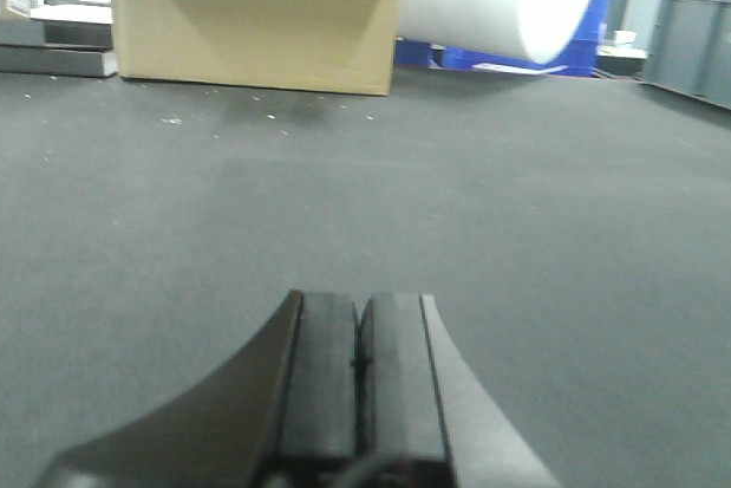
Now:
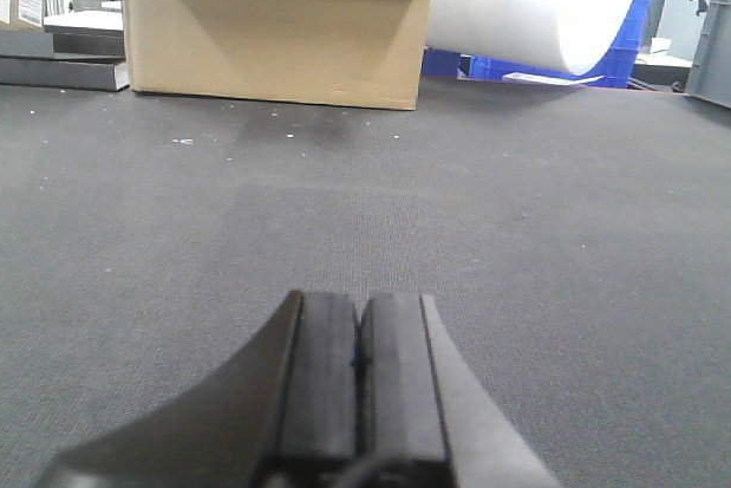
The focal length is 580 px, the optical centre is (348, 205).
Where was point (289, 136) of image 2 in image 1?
[271, 117]
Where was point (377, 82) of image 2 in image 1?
[352, 69]
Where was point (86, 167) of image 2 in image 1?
[85, 143]
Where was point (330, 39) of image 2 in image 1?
[307, 28]
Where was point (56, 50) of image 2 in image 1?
[46, 39]
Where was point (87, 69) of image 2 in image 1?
[77, 56]
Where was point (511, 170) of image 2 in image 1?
[474, 147]
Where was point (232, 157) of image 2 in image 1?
[218, 135]
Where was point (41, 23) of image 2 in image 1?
[28, 14]
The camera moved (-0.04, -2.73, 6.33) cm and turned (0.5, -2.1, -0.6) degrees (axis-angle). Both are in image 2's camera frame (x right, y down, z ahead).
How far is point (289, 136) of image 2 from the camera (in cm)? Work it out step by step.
Same point in image 1: (271, 117)
Lens distortion: small
With the camera's turn undone = (271, 117) rotated by (-0.5, 2.1, 0.6) degrees = (294, 122)
Parallax in y = 122 - 136 = -14 px
Pixels from centre = 122 - 205 = -83 px
Depth = (focal length * move down - pixels from centre * move ahead) / parallax = (580 * (-2.73) - (-83) * 6.33) / (-14) = (-1583.4 - (-525.39)) / (-14) = -1058.01 / (-14) = 75.6 cm
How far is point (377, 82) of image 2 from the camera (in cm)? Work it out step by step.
Same point in image 1: (352, 69)
Lens distortion: small
With the camera's turn undone = (352, 69) rotated by (-0.5, 2.1, 0.6) degrees = (375, 74)
Parallax in y = 74 - 82 = -8 px, too small to triangulate
Depth by eye ~ 92.5 cm
